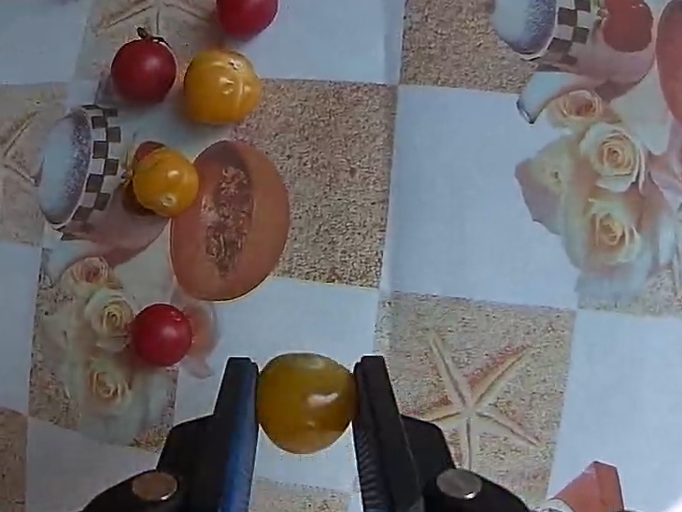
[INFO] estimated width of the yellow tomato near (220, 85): 1in
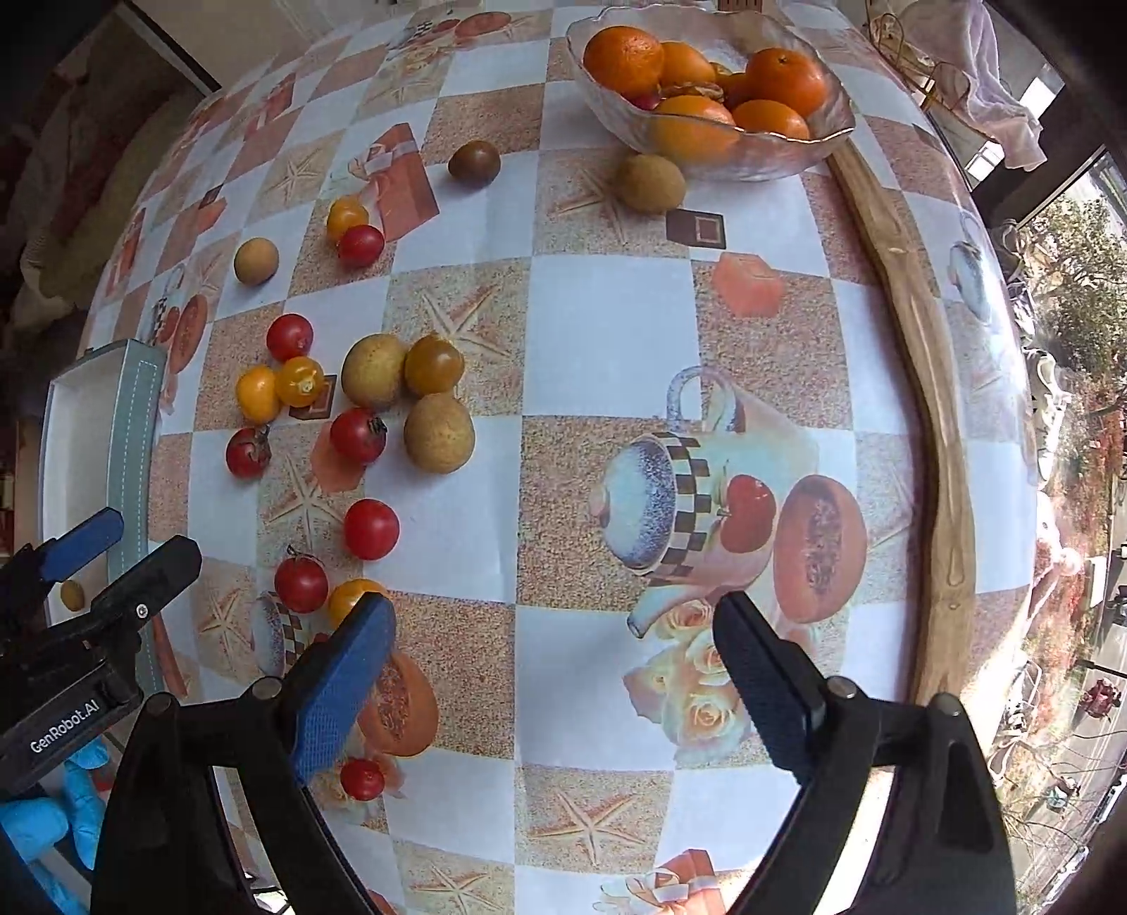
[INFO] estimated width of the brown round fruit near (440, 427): 1in
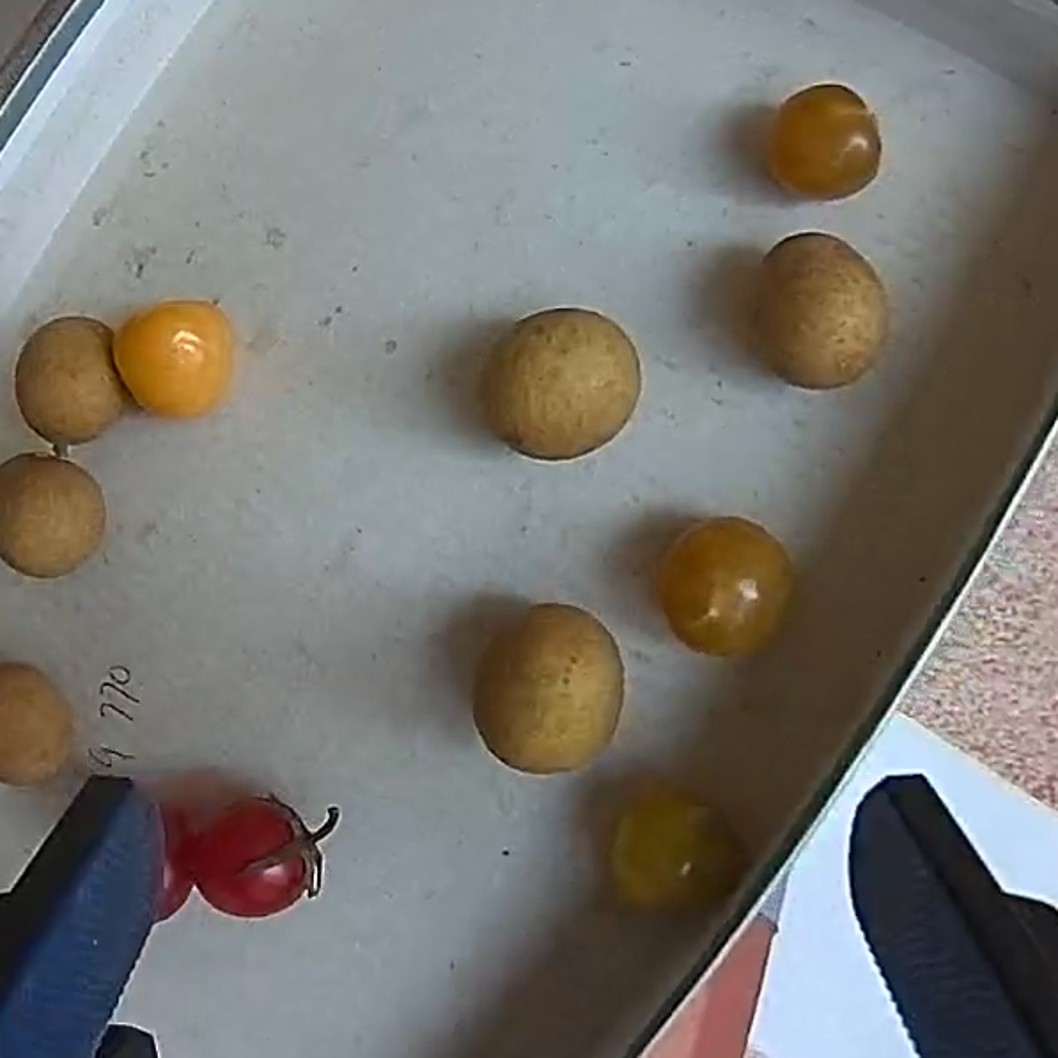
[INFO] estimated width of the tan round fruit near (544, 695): 1in
